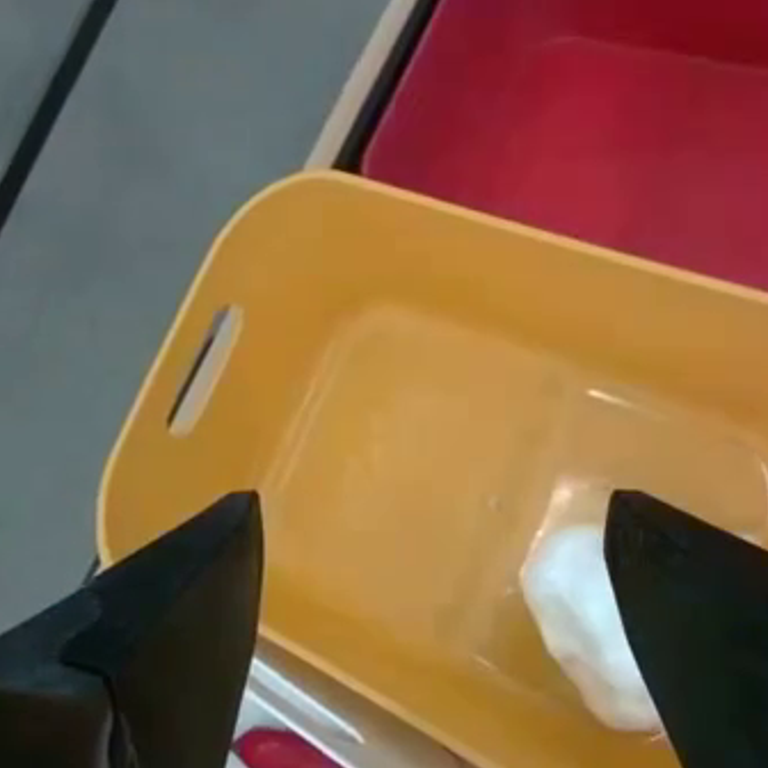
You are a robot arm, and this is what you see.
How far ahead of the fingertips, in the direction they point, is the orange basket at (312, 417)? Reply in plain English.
Looks like 17.9 cm.
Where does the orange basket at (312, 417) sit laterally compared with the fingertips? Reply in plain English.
I'd say 3.2 cm to the left.
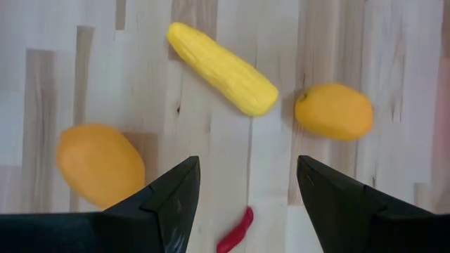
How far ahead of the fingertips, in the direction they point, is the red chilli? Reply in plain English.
Looks like 8.6 cm.
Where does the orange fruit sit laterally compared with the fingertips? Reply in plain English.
I'd say 10.9 cm to the left.
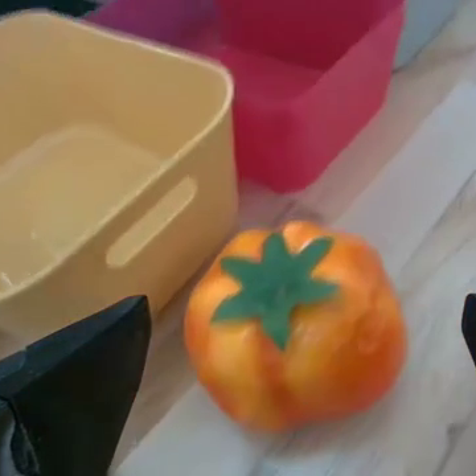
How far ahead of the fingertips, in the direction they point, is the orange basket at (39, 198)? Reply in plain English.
Looks like 17.1 cm.
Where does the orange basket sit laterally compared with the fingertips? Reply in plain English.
I'd say 15.8 cm to the left.
